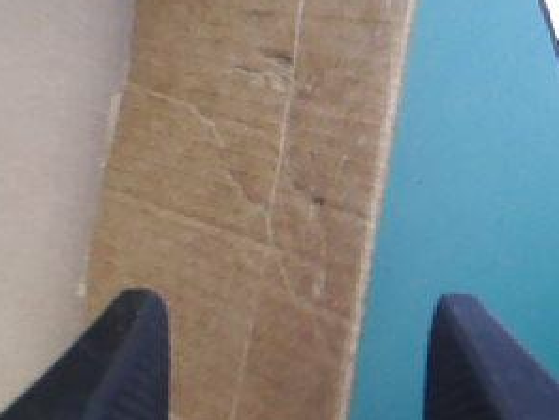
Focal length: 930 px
does the spot at pixel [471, 129] sit closer to the lens than the spot at pixel [157, 328] does
No
depth from camera for the spot at pixel [544, 102]
I need it in mm. Number only.
303
What is the depth value of the spot at pixel [415, 279], in mm? Number only.
302
Need the farther of the spot at pixel [497, 356] and the spot at pixel [520, 59] from the camera.
spot at pixel [520, 59]
what's the real distance the spot at pixel [471, 129] to the spot at pixel [544, 102]
I need it in mm. Number only.
26
depth of the spot at pixel [558, 238]
I need it in mm. Number only.
307
how far away is the spot at pixel [415, 279] from the spot at pixel [497, 356]
I need it in mm. Number only.
202
